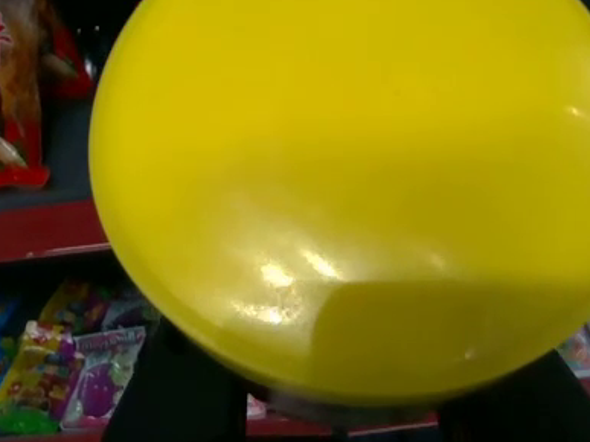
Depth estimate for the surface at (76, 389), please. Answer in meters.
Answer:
~0.690 m.
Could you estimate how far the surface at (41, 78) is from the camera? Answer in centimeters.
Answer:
~49.4 cm.
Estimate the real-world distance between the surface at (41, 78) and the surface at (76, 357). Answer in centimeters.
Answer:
~41.7 cm.
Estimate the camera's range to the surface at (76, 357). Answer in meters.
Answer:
~0.722 m.
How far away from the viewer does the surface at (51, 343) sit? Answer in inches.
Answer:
~29.3 in.
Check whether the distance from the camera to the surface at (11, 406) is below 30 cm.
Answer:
No.
